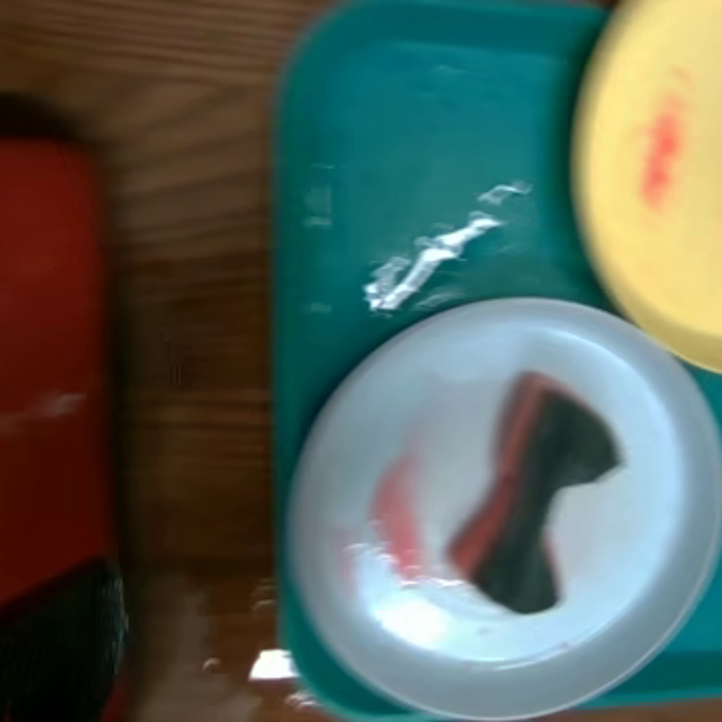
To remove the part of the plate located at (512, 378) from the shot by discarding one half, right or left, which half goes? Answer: right
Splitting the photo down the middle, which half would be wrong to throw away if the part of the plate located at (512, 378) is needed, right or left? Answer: right
